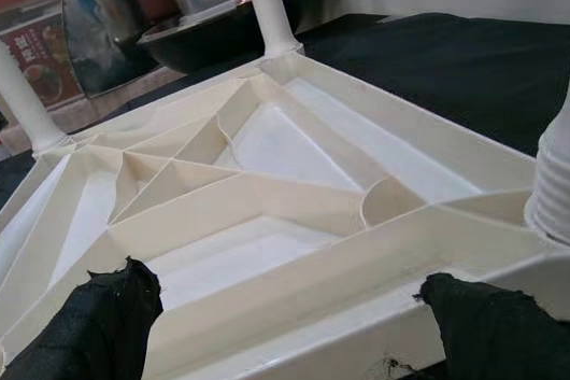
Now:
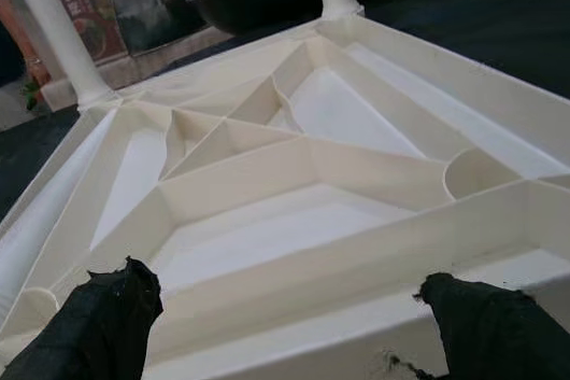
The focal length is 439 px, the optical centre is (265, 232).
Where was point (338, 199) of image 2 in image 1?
[278, 229]
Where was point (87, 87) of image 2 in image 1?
[41, 133]
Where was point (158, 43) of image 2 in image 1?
[114, 84]
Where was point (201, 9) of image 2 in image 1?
[152, 51]
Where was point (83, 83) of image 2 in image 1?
[36, 129]
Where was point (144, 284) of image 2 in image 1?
on the gripper
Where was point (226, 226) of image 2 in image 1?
[175, 262]
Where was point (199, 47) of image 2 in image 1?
[154, 86]
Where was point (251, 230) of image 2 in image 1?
[198, 265]
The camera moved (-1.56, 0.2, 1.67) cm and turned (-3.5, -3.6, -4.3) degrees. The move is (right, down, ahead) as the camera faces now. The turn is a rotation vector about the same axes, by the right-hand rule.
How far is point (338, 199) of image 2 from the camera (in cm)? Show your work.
Match in image 1: (278, 229)
Lens distortion: small
With the camera's turn undone = (278, 229) rotated by (3.5, 3.6, 4.3) degrees = (307, 204)
Parallax in x = 307 - 338 = -31 px
Pixels from centre = 307 - 265 = 42 px
Depth = (focal length * move right - pixels from centre * move ahead) / parallax = (439 * (-1.56) - 42 * 1.67) / (-31) = (-684.84 - 70.14) / (-31) = -754.98 / (-31) = 24.4 cm
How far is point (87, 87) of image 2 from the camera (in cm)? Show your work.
Match in image 1: (41, 133)
Lens distortion: small
With the camera's turn undone = (41, 133) rotated by (3.5, 3.6, 4.3) degrees = (80, 92)
Parallax in x = 80 - 87 = -7 px, too small to triangulate
Depth: about 51.4 cm
